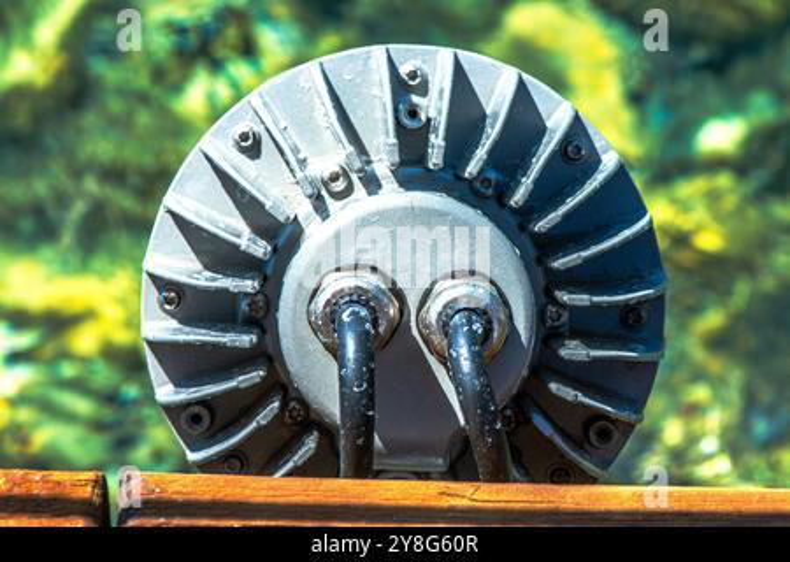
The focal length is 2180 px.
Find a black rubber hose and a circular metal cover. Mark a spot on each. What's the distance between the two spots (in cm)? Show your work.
Black rubber hose: at (357, 389), depth ≈ 62.4 cm
Circular metal cover: at (374, 190), depth ≈ 67.2 cm
Gap in the image plane ≈ 5.9 cm
Depth gap = 67.2 − 62.4 = 4.8 cm
Distance = √(gap in the image plane² + depth gap²) = √(5.9² + 4.8²) = 7.6 cm
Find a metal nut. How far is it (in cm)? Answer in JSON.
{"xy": [457, 302], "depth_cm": 65.0}
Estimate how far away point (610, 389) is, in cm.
69.5
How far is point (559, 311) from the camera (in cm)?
68.3
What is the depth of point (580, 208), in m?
0.69
